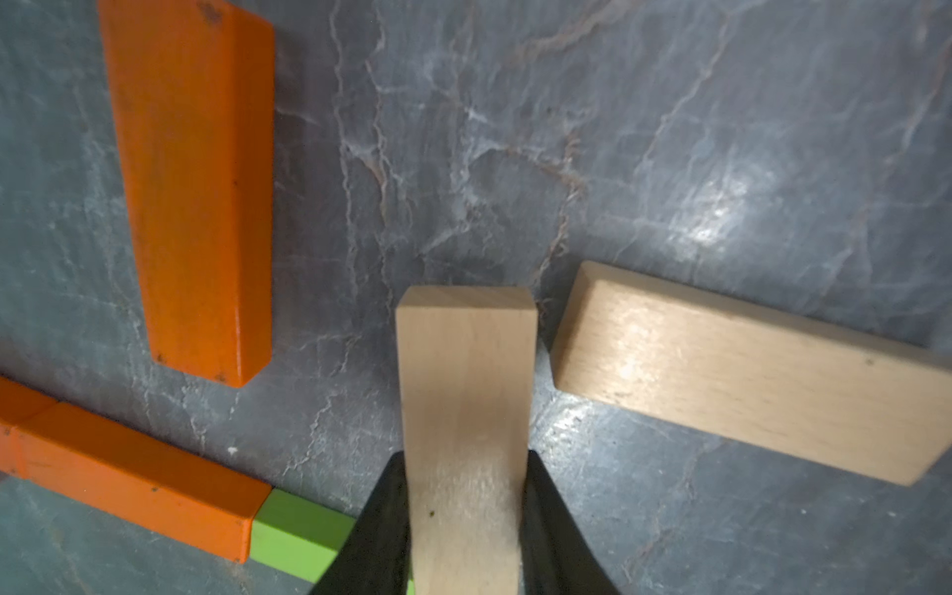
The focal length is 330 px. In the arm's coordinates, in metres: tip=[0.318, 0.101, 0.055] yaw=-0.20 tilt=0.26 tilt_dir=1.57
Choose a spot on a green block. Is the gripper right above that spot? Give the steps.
Green block: pixel (299, 531)
Spot straight below the gripper: (470, 477)
Offset right in the image: about -0.069 m
Offset up in the image: about -0.045 m
Image right, in the arm's axes = (cos(yaw), sin(yaw)) = (cos(-0.20), sin(-0.20)) = (0.980, -0.199)
Image up, in the arm's axes = (-sin(yaw), cos(yaw)) = (0.199, 0.980)
Move = offset right * image right + offset up * image up = -0.069 * (0.980, -0.199) + (-0.045) * (0.199, 0.980) = (-0.077, -0.030) m
Goal = tip + move = (0.318, 0.101) + (-0.077, -0.030) = (0.241, 0.071) m
Length of the move = sqrt((-0.077)^2 + (-0.030)^2) = 0.083 m
Lined up (within 0.02 m)? 0.083 >= 0.02, so no
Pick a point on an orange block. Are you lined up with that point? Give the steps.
Orange block: pixel (190, 54)
Spot straight below the gripper: (470, 477)
Offset right in the image: about -0.064 m
Offset up in the image: about 0.101 m
Image right, in the arm's axes = (cos(yaw), sin(yaw)) = (cos(-0.20), sin(-0.20)) = (0.980, -0.199)
Image up, in the arm's axes = (-sin(yaw), cos(yaw)) = (0.199, 0.980)
Move = offset right * image right + offset up * image up = -0.064 * (0.980, -0.199) + 0.101 * (0.199, 0.980) = (-0.043, 0.112) m
Goal = tip + move = (0.318, 0.101) + (-0.043, 0.112) = (0.275, 0.213) m
Length of the move = sqrt((-0.043)^2 + 0.112^2) = 0.120 m
Lined up (within 0.02 m)? 0.120 >= 0.02, so no
